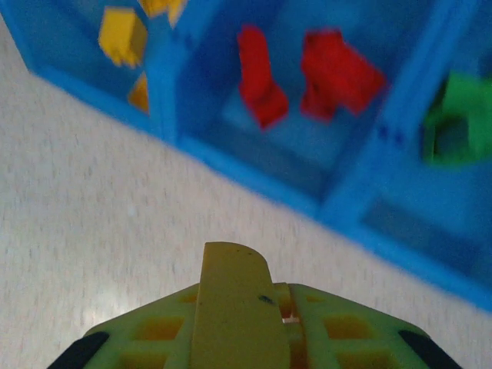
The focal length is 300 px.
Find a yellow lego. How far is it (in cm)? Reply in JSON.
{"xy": [124, 32], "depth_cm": 29.6}
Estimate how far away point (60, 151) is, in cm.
32.4
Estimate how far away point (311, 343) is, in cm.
6.1
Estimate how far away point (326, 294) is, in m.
0.081
